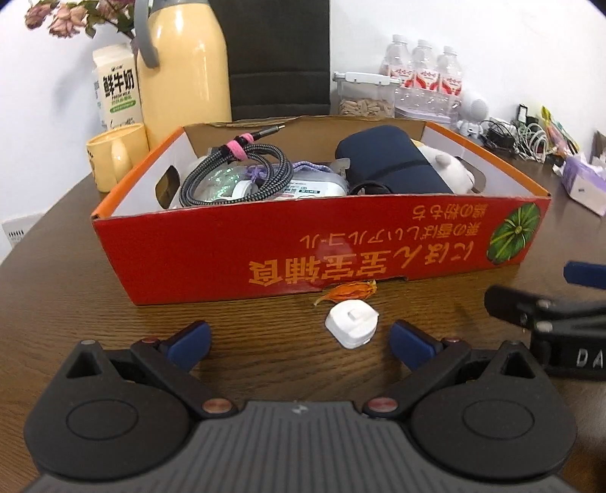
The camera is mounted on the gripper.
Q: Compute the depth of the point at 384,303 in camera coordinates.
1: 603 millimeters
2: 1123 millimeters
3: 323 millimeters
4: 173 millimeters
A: 4
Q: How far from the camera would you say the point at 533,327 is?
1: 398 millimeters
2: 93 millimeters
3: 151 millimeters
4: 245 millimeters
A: 2
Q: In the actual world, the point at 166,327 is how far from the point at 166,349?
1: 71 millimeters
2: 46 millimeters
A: 1
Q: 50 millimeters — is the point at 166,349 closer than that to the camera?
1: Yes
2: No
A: 2
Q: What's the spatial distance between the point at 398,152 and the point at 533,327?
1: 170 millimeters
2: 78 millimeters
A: 1
